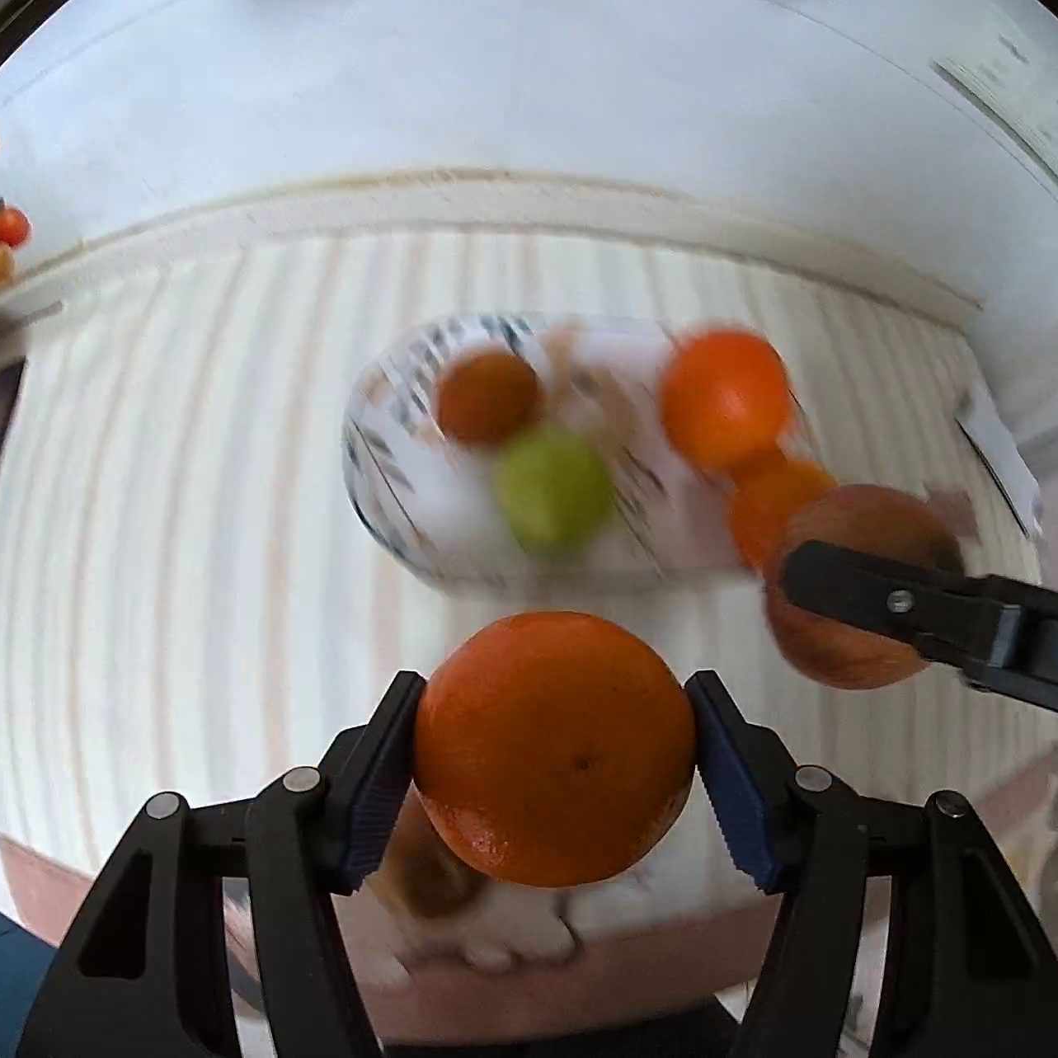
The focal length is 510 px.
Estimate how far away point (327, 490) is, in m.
0.273
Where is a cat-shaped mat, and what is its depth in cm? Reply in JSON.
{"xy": [501, 927], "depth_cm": 22.6}
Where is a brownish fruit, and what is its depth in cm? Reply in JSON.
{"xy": [486, 395], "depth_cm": 24.3}
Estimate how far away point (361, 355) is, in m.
0.297
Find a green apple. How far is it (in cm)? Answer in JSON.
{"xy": [555, 490], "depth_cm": 23.6}
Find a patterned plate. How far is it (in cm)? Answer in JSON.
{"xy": [394, 514], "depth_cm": 25.2}
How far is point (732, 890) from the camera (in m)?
0.250
